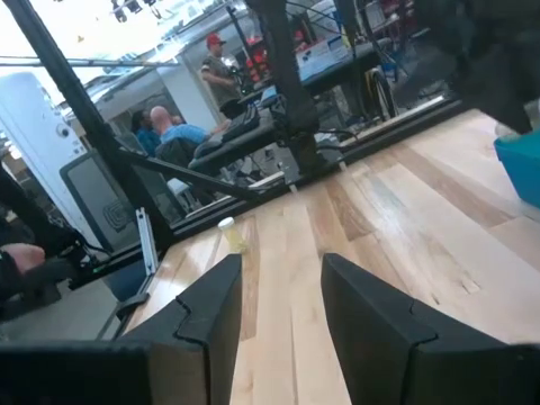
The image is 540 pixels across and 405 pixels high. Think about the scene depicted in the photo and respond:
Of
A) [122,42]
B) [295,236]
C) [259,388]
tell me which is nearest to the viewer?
[259,388]

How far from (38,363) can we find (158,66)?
4759mm

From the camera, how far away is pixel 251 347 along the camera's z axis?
390mm

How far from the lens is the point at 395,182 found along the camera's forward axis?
1.910 feet

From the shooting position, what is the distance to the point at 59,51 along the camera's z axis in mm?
679

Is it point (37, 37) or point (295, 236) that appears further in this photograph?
point (37, 37)

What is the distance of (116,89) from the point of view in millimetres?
4267

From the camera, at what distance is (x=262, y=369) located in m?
0.353

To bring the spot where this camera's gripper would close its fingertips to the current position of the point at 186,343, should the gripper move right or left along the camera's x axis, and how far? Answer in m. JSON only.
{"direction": "left", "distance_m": 0.017}

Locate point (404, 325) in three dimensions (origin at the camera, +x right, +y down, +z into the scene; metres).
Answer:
(0.024, 0.022, 0.065)

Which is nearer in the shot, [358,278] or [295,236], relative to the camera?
[358,278]

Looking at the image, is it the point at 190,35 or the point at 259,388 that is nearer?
the point at 259,388

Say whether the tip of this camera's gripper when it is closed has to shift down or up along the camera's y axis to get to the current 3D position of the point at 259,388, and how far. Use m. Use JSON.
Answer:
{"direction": "down", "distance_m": 0.153}

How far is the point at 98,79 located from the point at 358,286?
15.864 ft

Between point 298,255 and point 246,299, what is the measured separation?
0.318 ft

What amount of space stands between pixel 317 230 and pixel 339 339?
0.471 metres

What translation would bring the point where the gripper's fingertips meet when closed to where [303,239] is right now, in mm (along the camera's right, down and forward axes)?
(46, 37, 449)

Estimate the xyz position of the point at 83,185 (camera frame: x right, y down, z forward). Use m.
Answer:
(-1.057, -0.099, 2.003)

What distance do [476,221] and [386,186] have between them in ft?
0.616

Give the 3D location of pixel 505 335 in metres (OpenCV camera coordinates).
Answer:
(0.172, 0.098, 0.275)

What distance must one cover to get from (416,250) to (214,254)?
0.365m

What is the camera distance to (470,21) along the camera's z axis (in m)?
0.318

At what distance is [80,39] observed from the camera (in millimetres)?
4028

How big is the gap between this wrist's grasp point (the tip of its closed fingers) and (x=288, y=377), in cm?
26.1

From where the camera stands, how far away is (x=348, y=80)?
123.4 cm

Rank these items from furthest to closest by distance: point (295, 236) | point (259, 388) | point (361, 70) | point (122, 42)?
point (122, 42) > point (361, 70) > point (295, 236) > point (259, 388)

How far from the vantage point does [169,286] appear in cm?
62.9
